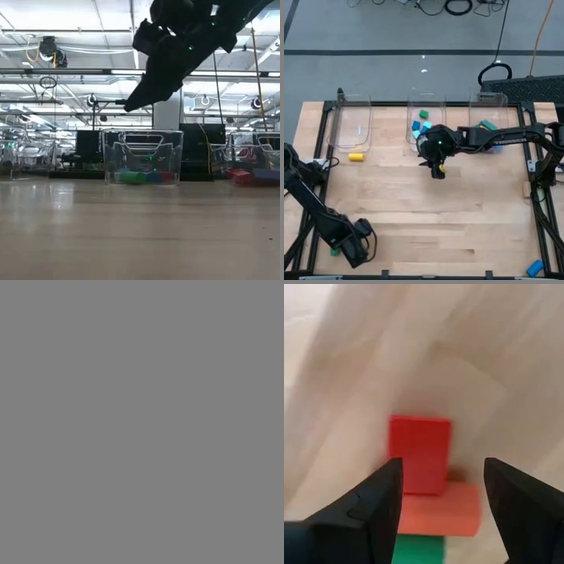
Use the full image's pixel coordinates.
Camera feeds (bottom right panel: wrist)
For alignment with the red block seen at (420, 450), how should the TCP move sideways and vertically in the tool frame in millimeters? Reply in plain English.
The end effector points straight at the red block seen at (420, 450) after shifting 9 millimetres left and 4 millimetres up.
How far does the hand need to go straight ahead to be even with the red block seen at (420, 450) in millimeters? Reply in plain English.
The remaining forward travel before the fingers are even with the red block seen at (420, 450) is 12 millimetres.
